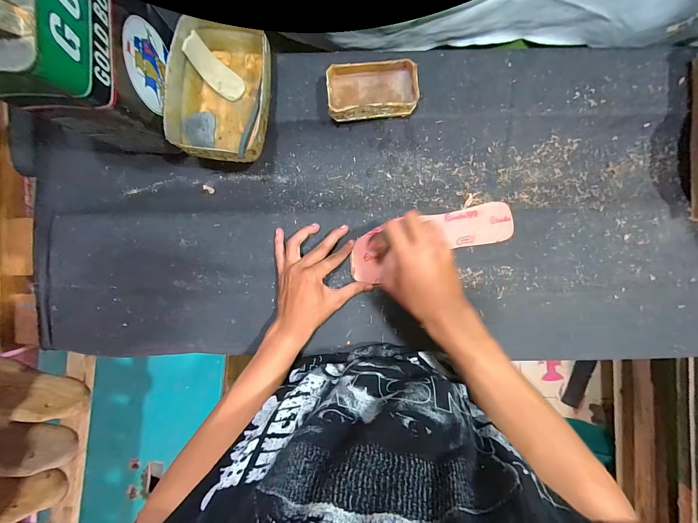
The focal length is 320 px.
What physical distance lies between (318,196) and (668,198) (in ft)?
1.780

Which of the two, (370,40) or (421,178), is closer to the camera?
(421,178)

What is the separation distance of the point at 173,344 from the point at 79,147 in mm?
344

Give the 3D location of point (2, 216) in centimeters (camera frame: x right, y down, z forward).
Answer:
(-54.5, -7.0, 49.6)

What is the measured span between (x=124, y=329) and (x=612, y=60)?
2.769ft

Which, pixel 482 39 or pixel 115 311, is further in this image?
pixel 482 39

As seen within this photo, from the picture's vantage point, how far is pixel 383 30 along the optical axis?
669 millimetres

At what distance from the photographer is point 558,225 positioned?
18.76 inches

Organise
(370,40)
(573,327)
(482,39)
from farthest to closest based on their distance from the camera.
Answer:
(482,39)
(370,40)
(573,327)

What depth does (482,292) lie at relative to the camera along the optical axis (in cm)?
47.8

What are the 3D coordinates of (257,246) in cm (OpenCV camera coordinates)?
(-14.0, -2.3, 48.3)

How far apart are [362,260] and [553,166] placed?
0.345 metres

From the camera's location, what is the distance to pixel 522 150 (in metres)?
0.498

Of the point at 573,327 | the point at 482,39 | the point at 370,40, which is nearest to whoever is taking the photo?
the point at 573,327

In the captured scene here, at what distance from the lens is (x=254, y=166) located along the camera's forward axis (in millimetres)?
515

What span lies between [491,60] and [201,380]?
0.848 metres

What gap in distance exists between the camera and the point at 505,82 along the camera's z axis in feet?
1.564

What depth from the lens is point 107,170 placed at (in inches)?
20.10

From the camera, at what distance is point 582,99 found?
476mm

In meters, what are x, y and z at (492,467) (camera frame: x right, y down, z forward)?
(0.114, 0.164, 0.250)

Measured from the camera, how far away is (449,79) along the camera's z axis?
0.474 meters

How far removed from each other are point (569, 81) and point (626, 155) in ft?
0.513

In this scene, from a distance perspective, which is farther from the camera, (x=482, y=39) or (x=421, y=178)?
(x=482, y=39)
